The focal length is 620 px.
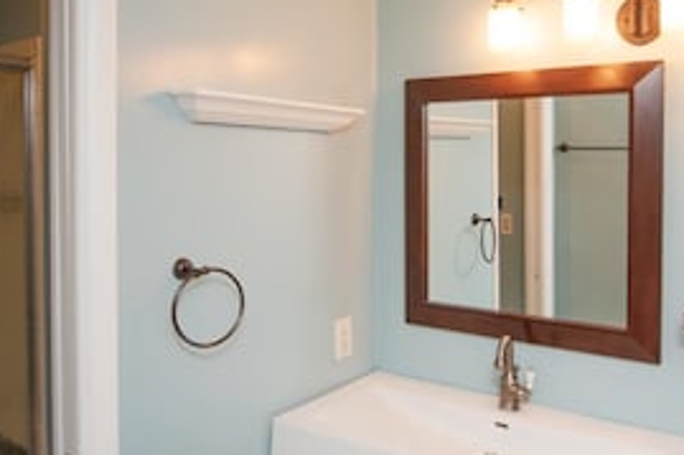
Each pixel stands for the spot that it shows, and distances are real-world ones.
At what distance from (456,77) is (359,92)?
1.04 ft

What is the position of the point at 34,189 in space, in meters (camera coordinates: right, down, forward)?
(-1.20, -0.17, 2.65)

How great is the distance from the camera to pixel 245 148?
1628mm

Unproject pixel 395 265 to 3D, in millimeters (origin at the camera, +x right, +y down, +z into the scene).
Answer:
(188, 113, 2026)

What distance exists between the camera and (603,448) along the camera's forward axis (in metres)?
1.54

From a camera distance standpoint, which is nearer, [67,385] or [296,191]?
[67,385]

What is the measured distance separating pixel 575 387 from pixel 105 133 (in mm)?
1343

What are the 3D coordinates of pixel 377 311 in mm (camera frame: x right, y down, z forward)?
(135, 264, 2087)

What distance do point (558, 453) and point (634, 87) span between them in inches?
37.5

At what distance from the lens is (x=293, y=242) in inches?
70.6

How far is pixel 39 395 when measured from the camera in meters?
2.66

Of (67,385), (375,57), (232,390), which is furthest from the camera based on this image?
(375,57)

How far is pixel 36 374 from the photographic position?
267 centimetres

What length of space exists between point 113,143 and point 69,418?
579 mm

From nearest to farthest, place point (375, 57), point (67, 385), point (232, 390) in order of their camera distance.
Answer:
point (67, 385)
point (232, 390)
point (375, 57)

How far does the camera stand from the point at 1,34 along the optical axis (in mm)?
2604

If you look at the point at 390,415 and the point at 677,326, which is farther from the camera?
the point at 390,415

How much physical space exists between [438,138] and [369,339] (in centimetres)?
70

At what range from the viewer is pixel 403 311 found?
6.62 feet

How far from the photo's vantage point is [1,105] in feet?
8.65

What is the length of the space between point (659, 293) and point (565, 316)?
26 centimetres

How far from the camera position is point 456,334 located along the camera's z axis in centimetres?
191

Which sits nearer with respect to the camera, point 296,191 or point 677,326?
point 677,326
